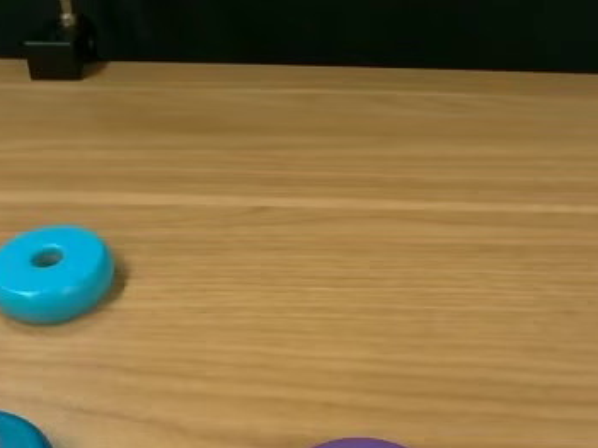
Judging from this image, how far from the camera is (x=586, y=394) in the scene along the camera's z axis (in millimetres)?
295

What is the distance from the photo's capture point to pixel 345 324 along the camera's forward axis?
13.04 inches

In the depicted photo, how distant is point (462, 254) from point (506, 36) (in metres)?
0.382

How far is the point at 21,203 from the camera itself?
416 millimetres

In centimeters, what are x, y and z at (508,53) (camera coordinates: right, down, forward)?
(22.0, -17.9, 67.9)

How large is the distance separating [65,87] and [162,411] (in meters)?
0.365

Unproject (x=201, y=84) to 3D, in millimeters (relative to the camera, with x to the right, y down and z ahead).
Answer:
(-84, -121, 566)

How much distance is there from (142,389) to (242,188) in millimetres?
169

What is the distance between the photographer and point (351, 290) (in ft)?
1.155

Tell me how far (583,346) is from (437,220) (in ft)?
0.384

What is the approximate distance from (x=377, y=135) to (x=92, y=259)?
0.242m

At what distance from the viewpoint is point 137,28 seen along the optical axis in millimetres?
694

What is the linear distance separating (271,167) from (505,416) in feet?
0.767

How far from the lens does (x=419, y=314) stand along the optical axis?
0.337 metres

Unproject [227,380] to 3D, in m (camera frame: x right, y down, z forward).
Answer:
(-0.032, 0.070, 0.301)

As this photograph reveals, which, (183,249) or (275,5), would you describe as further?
(275,5)

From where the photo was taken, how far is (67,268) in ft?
1.095

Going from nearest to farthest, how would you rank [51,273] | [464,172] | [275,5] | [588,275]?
[51,273]
[588,275]
[464,172]
[275,5]

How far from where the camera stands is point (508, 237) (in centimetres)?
39.1

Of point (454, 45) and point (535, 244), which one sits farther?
point (454, 45)

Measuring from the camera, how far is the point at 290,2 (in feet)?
2.189

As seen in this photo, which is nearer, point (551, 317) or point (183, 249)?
point (551, 317)

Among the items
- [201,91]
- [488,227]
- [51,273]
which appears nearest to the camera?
[51,273]
